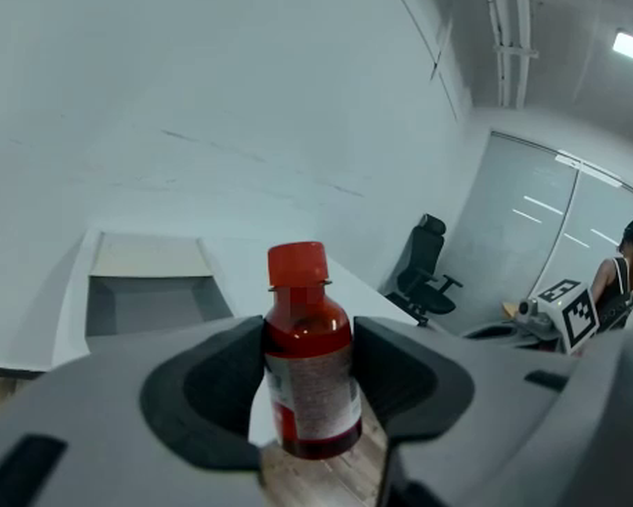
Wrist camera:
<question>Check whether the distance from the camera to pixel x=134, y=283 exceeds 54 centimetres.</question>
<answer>no</answer>
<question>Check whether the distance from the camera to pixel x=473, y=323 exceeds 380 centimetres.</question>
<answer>no</answer>
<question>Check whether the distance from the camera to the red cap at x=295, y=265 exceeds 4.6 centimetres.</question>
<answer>yes</answer>
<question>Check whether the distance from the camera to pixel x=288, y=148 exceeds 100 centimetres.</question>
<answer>no</answer>
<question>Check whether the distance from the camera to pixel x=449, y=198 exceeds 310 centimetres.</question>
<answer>no</answer>
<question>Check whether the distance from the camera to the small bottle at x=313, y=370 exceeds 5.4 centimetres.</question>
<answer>yes</answer>
